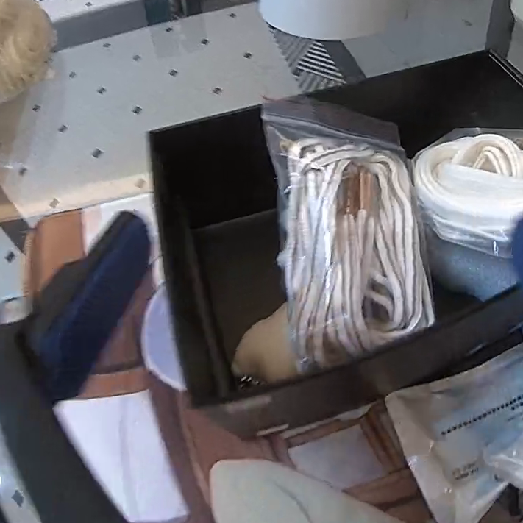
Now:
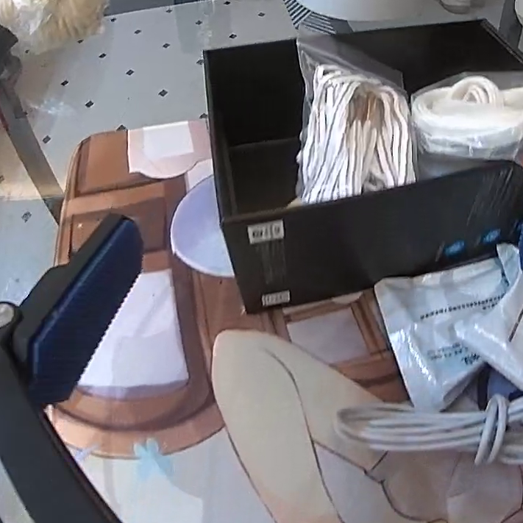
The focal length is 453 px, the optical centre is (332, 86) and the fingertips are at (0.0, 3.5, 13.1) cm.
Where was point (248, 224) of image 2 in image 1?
[227, 404]
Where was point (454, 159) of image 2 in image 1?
[475, 254]
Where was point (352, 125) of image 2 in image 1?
[343, 221]
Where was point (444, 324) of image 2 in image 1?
[470, 442]
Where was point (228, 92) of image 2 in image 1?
[186, 168]
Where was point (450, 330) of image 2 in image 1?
[478, 452]
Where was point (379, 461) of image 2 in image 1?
out of view
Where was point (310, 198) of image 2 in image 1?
[299, 328]
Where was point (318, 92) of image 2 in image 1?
[297, 180]
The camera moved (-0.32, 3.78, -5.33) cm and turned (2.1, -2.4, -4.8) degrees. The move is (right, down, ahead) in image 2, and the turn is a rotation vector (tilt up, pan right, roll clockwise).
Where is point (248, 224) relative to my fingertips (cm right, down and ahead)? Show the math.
Same point in image 1: (227, 404)
Lens distortion: too large to triangulate
Depth ≈ 14.8 cm
Right of the camera ≈ -2.9 cm
Down from the camera ≈ 4.7 cm
From the fingertips = (right, down, depth) − fingertips = (-2.9, 4.7, 14.8) − (0.0, 3.5, 13.1) = (-2.9, 1.2, 1.7) cm
Would closing now pinch that exact spot? maybe
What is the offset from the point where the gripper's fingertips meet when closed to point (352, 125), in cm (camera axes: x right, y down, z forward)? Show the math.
Same point in image 1: (343, 221)
Lens distortion: small
Corrected for the turn = (343, 221) rotated by (-2.1, 2.4, 4.8) degrees = (350, 241)
Disparity in y = 241 − 125 = 116 px
Pixels from centre = 241 − 86 = 155 px
Depth = (focal length × move down − pixels from centre × move ahead) / disparity = (453 × 3.78 − 155 × (-5.33)) / 116 = (1712.34 − (-826.15)) / 116 = 2538.49 / 116 = 21.9 cm
Right of the camera = (x − centre x) × depth / focal length = (352 − 332) × 21.9 / 453 = 1.0 cm
Down from the camera = (y − centre y) × depth / focal length = (125 − 86) × 21.9 / 453 = 1.9 cm
From the fingertips = (right, down, depth) − fingertips = (1.0, 1.9, 21.9) − (0.0, 3.5, 13.1) = (1.0, -1.6, 8.8) cm
Would closing now pinch that exact spot? no
